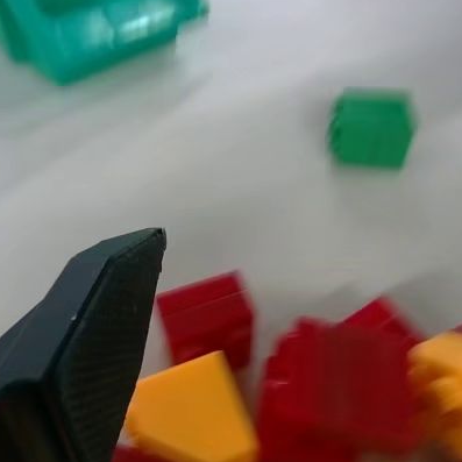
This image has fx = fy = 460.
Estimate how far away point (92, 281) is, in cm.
7.0
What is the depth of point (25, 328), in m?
0.063
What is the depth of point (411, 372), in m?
0.139
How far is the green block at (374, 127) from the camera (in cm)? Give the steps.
Physical span ≈ 4.4 cm
Endpoints: (329, 124), (413, 131)
Span in pixels = sqrt((413 - 329)^2 + (131 - 124)^2) = 84 px
Depth = focal length * physical span / span in pixels = 460 * 4.4 / 84 = 24.1 cm
